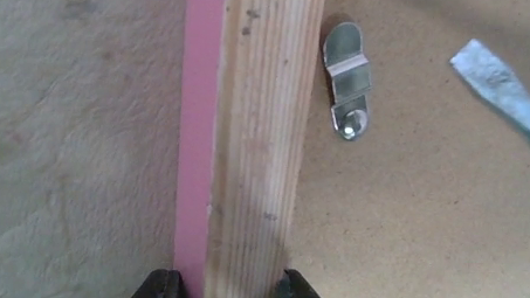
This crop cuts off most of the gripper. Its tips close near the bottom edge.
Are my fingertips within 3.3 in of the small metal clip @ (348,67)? Yes
